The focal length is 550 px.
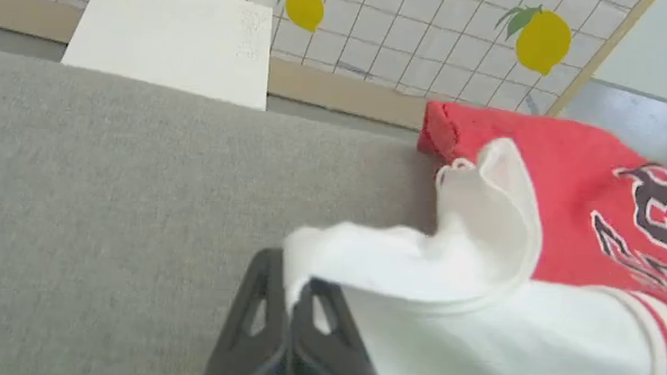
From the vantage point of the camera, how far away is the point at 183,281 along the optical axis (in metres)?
0.188

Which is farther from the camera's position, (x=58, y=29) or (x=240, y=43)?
(x=58, y=29)

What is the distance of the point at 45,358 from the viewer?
154 mm

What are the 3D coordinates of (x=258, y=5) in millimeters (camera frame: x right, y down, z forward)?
(-104, -248, 760)

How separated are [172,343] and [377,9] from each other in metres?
0.682

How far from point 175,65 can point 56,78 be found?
0.391m

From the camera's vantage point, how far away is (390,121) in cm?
92.7

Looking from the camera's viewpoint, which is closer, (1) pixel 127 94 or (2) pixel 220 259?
(2) pixel 220 259

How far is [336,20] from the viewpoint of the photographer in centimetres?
78.7

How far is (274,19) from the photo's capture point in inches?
30.69

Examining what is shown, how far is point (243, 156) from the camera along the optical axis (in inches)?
9.73

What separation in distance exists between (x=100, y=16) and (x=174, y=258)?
549 millimetres

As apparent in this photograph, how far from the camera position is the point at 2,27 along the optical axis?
76.2 centimetres

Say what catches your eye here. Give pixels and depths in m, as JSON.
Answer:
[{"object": "white box", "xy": [170, 31], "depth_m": 0.664}]

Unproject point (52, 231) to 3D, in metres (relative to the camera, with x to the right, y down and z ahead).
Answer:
(-0.100, 0.015, 0.186)

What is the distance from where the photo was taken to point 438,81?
0.877 metres

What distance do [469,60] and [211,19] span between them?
38.2 centimetres

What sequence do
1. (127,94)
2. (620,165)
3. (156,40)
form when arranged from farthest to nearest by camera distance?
(156,40) > (620,165) > (127,94)
